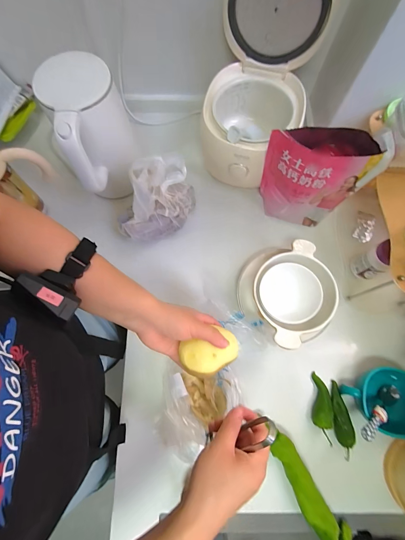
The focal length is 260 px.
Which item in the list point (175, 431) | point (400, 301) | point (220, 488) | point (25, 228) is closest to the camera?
point (220, 488)

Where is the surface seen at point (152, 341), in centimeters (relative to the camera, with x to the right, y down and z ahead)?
(-7.1, 10.3, 37.5)

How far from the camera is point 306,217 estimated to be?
0.611 meters

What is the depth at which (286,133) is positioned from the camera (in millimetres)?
448

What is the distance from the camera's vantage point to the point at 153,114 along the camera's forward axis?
0.747m

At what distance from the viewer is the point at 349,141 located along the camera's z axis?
1.479 ft

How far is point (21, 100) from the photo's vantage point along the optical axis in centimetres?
67.8

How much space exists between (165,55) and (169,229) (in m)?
0.466

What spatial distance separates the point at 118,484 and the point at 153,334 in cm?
31.7

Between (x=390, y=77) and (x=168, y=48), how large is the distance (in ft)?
1.674

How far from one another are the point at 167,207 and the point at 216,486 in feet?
1.571

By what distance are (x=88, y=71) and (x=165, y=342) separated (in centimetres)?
47.1

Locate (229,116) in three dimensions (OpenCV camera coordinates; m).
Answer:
(0.067, -0.384, 0.660)

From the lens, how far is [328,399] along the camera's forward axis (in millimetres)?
510

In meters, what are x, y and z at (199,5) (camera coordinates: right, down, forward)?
(-0.006, -0.580, 0.578)

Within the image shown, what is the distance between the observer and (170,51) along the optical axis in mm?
667

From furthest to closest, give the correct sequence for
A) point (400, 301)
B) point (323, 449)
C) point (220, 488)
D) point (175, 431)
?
point (400, 301)
point (323, 449)
point (175, 431)
point (220, 488)

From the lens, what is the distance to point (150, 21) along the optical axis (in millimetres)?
593

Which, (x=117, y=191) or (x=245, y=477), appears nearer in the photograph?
(x=245, y=477)

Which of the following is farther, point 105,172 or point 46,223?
point 105,172

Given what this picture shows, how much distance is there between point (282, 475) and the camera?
535 mm

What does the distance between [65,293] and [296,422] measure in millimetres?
484

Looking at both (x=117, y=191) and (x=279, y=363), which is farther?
(x=117, y=191)
